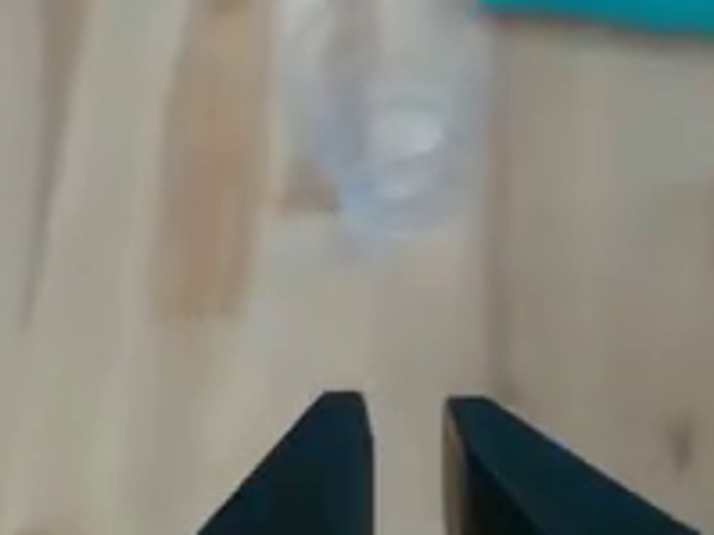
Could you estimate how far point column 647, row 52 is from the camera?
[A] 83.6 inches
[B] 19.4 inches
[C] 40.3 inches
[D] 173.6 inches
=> [B] 19.4 inches
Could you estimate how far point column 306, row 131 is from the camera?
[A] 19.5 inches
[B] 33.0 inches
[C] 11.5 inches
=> [A] 19.5 inches
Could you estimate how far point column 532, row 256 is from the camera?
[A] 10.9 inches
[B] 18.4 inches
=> [B] 18.4 inches
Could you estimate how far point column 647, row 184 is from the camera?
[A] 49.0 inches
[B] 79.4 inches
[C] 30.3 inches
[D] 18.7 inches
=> [D] 18.7 inches
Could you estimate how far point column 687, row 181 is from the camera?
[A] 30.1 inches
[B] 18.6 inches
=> [B] 18.6 inches
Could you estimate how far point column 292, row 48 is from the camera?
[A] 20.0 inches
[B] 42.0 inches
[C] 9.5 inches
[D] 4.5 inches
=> [A] 20.0 inches
